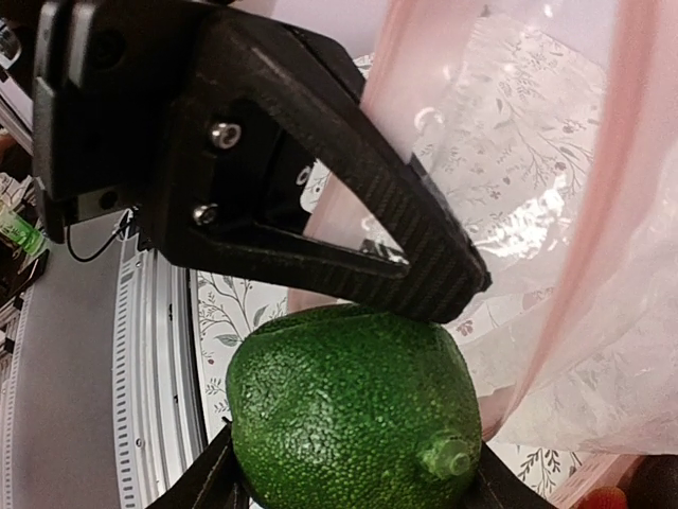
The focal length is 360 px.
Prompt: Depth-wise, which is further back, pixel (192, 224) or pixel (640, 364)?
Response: pixel (640, 364)

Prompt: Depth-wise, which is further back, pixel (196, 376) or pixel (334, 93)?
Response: pixel (196, 376)

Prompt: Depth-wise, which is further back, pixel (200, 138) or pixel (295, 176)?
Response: pixel (295, 176)

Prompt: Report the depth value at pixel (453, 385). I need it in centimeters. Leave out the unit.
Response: 7.3

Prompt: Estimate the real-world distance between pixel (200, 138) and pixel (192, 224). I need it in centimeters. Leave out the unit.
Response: 2.3

